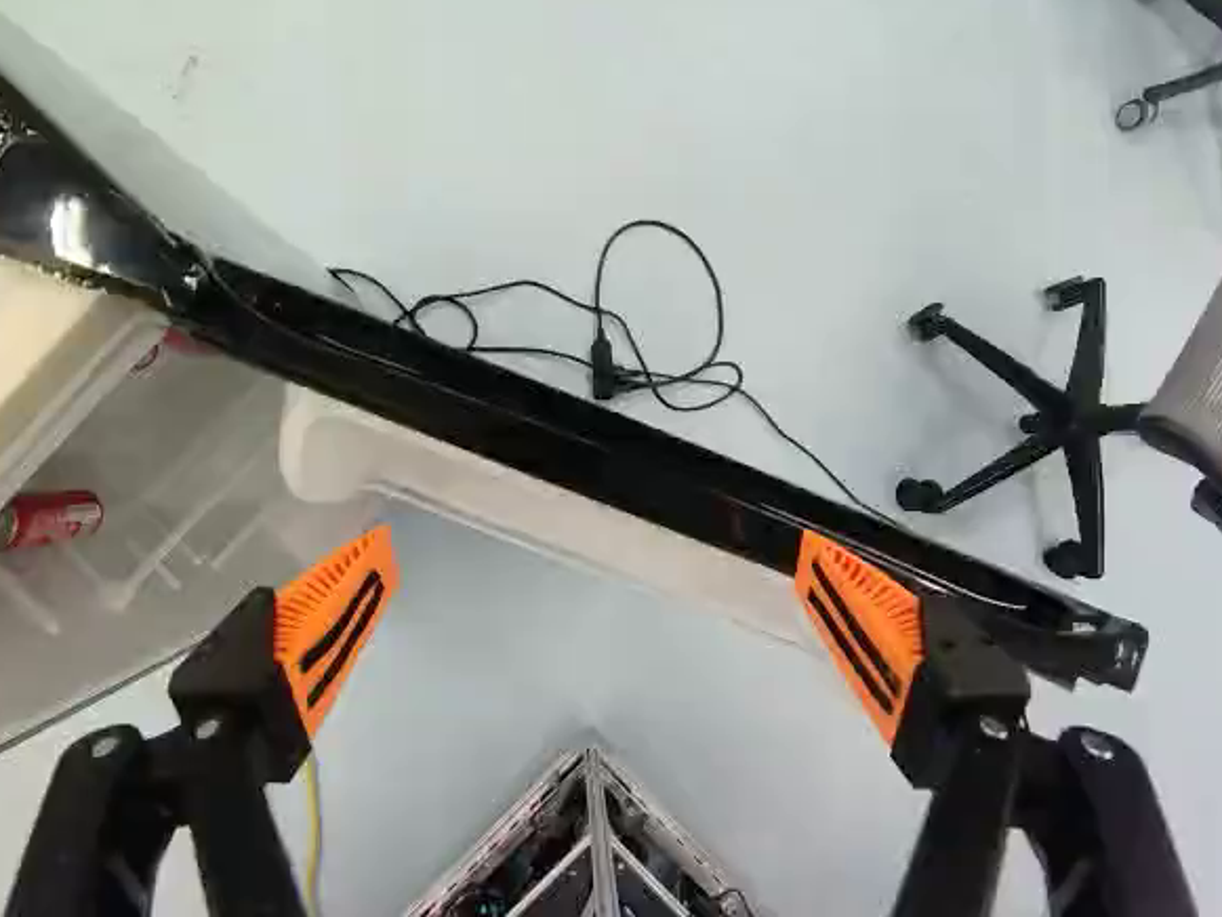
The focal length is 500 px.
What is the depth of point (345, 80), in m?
1.024
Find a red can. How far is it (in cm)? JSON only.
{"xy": [36, 518], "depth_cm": 48.8}
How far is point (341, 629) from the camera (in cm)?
14.1
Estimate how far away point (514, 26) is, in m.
1.059
